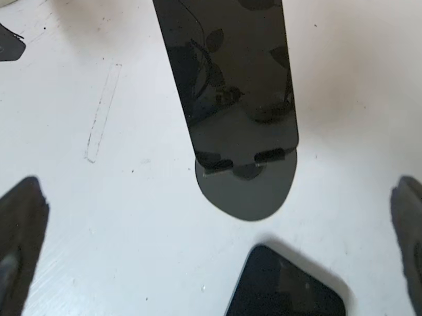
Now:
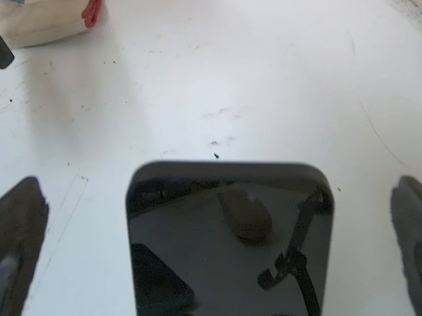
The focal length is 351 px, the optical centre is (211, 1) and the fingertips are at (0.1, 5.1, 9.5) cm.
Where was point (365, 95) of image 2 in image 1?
out of view
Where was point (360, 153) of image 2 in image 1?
out of view
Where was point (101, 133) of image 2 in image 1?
[124, 32]
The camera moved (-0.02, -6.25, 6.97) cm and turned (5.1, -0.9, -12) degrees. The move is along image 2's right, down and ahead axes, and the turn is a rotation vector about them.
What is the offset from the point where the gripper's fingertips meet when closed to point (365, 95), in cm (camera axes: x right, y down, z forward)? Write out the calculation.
Same point in image 1: out of view, so can't triangulate
Depth by eye ≈ 32.2 cm
Right of the camera ≈ 14.1 cm
Down from the camera ≈ 8.1 cm
Offset = (right, down, depth) − fingertips = (14.1, 8.1, 32.2) − (0.1, 5.1, 9.5) = (14.0, 3.0, 22.7) cm
Would closing now pinch that exact spot? no
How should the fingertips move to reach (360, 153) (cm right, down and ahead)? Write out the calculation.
Same point in image 1: out of view, so can't triangulate
Depth by eye ≈ 29.0 cm
Right of the camera ≈ 12.4 cm
Down from the camera ≈ 11.7 cm
Offset = (right, down, depth) − fingertips = (12.4, 11.7, 29.0) − (0.1, 5.1, 9.5) = (12.3, 6.6, 19.5) cm
Would closing now pinch that exact spot? no
